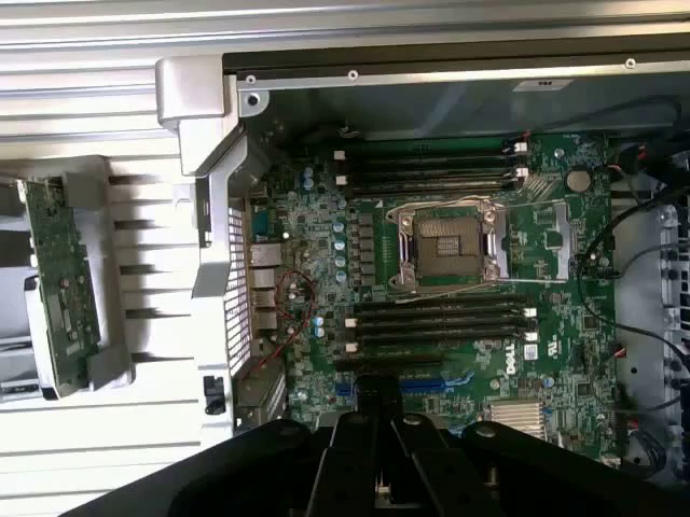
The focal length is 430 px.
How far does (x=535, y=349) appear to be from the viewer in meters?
0.363

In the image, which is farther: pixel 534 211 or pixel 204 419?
pixel 534 211

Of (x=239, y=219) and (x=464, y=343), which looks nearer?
(x=239, y=219)

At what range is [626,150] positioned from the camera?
0.343m

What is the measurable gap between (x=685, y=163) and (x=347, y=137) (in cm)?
26.7

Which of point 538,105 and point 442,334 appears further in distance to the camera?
point 442,334

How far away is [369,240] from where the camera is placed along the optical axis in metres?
0.354

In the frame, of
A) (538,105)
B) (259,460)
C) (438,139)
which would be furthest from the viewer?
(438,139)

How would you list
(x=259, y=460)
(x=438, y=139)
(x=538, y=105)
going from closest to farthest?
(x=259, y=460) → (x=538, y=105) → (x=438, y=139)

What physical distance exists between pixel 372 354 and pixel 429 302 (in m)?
0.066

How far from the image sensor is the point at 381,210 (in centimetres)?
35.8

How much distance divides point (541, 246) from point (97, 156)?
395 millimetres

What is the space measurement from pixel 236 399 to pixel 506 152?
284mm

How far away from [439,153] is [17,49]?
0.380 meters

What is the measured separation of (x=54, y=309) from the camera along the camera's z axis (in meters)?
0.304

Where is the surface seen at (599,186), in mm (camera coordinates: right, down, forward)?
(218, -65, 359)

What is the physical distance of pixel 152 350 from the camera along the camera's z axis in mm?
379

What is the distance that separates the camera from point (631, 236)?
359 mm

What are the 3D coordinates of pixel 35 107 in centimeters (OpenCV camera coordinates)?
(-27.5, -13.9, 37.3)

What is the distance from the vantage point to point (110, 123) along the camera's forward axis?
0.373 m

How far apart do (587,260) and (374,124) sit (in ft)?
0.689

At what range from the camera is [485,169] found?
0.355m

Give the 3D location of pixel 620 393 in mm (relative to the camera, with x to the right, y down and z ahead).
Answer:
(241, 114, 366)
